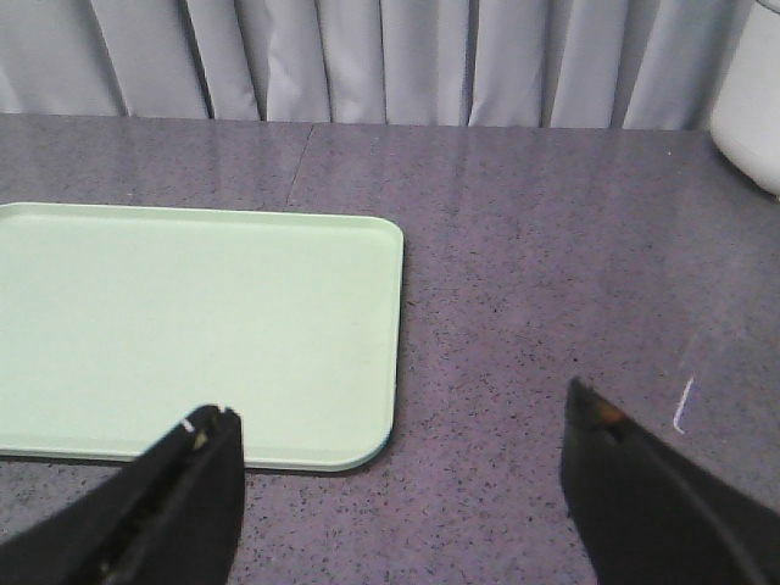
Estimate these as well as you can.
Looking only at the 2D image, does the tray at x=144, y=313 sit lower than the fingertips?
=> no
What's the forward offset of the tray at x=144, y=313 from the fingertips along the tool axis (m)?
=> 0.303 m
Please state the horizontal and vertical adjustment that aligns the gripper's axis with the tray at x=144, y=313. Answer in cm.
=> 18.2 cm to the left; 10.8 cm down
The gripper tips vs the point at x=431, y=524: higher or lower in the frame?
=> higher
